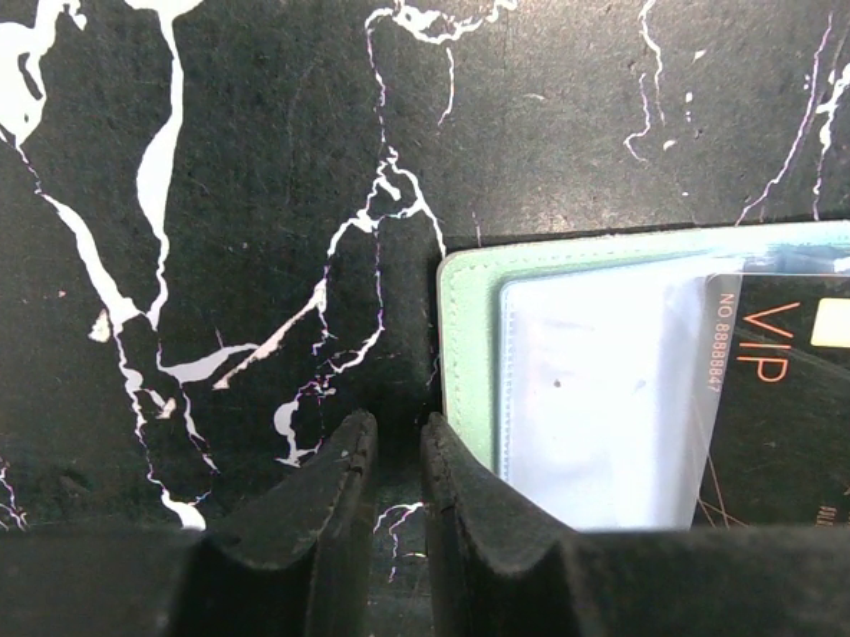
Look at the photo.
How far do I need to slide sideways to line up with the black credit card at pixel (846,386) in millimetres? No need to be exact.
99mm right
